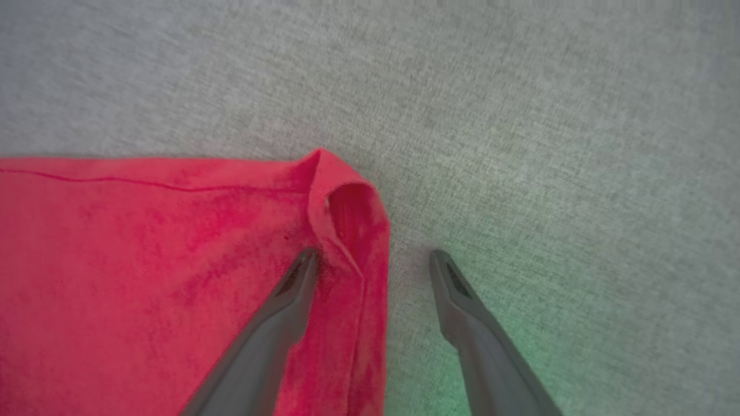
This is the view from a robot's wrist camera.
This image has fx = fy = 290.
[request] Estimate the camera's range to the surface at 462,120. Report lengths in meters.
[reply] Depth: 0.093 m.
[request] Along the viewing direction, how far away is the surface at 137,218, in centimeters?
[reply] About 9.3 cm from the camera.
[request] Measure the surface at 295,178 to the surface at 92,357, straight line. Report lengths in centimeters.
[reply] roughly 9.4 cm
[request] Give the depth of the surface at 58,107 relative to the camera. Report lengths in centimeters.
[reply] 9.5 cm.
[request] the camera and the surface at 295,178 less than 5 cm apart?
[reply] No
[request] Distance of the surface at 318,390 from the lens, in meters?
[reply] Depth: 0.091 m.
